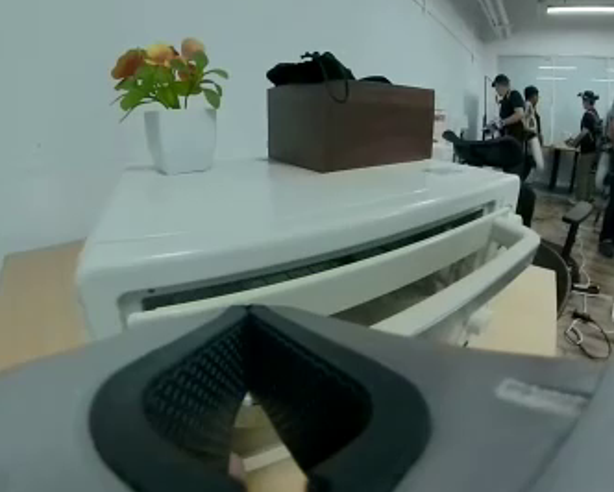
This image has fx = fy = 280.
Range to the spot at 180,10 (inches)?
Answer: 25.3in from the camera.
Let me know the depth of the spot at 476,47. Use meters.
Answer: 3.648m.
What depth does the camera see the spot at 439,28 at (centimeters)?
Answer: The camera is 233.5cm from the spot at 439,28.
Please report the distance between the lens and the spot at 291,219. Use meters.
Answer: Looks like 0.170m.
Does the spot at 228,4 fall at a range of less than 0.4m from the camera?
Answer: No
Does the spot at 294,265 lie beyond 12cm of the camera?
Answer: Yes
